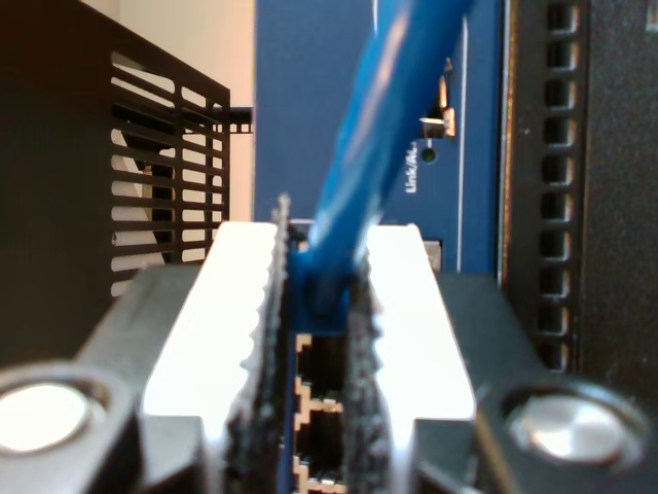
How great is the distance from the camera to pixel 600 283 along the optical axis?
3.75 inches

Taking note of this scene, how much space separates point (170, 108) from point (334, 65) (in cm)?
34.9

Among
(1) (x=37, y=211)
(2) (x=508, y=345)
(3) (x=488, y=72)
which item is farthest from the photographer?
(1) (x=37, y=211)

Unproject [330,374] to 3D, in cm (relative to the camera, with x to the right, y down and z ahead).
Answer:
(-0.1, 2.5, 12.0)

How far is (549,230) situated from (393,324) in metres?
0.03

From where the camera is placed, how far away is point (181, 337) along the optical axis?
7.6 cm

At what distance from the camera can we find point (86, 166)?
33.4 centimetres

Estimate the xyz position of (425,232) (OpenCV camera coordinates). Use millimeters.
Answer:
(16, -2, 114)

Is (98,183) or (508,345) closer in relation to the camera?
(508,345)

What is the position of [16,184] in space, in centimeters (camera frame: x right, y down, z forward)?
(-14.3, -2.7, 28.2)

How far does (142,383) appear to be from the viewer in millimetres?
68

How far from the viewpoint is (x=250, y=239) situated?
4.00 inches

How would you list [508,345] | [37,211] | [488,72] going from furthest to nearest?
[37,211] > [488,72] > [508,345]

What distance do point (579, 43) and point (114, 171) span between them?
0.31 metres

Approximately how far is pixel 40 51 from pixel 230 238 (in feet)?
0.80

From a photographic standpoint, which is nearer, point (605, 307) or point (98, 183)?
point (605, 307)

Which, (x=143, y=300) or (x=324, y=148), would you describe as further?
(x=324, y=148)

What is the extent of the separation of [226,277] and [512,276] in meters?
0.04

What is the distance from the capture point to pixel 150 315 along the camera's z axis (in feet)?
0.26

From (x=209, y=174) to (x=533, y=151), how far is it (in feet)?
1.48

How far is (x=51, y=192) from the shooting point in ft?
1.00

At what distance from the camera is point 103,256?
35.4 cm

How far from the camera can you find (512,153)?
3.91 inches
